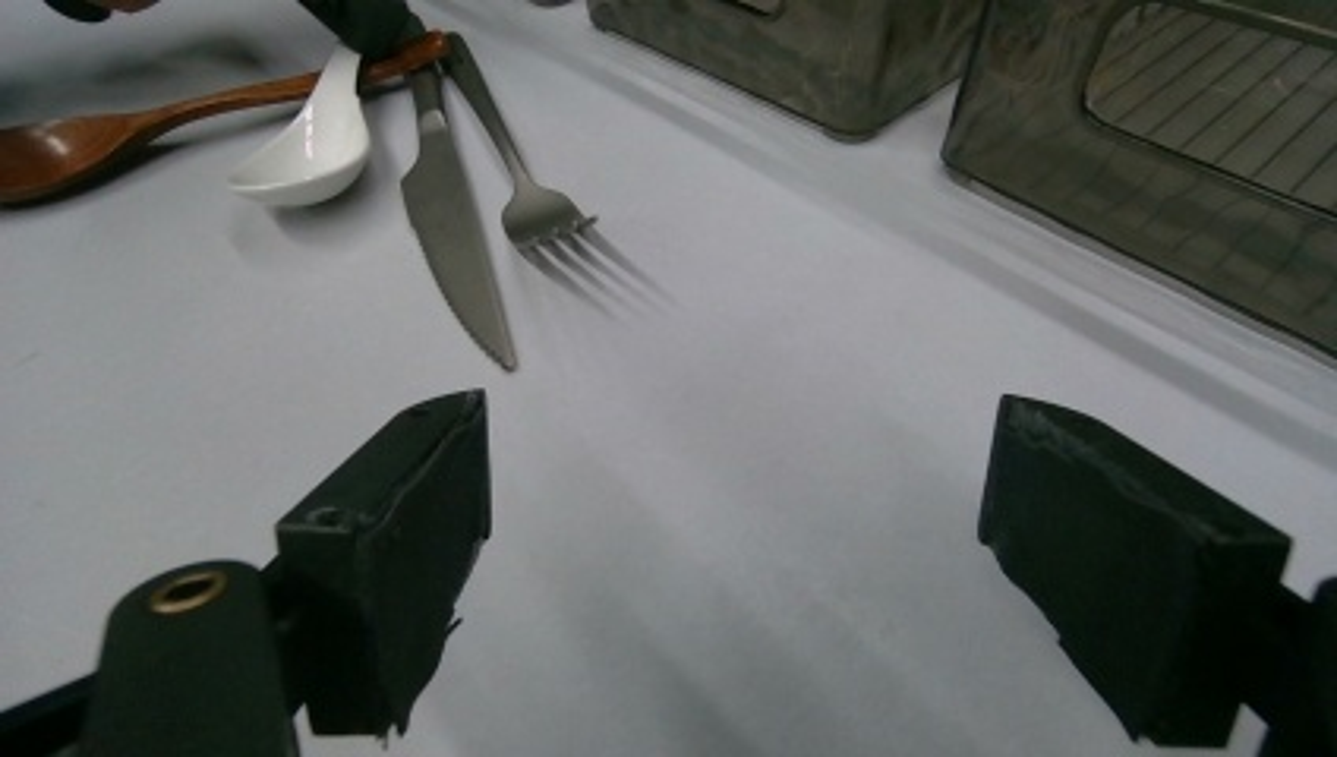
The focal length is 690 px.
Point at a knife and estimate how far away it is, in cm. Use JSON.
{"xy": [433, 184], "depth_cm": 22.7}
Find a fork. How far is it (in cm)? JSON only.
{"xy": [543, 219], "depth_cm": 21.1}
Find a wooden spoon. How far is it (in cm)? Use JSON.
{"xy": [58, 152], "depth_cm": 23.9}
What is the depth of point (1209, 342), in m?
0.165
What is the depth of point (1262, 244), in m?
0.157
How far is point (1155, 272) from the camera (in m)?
0.179
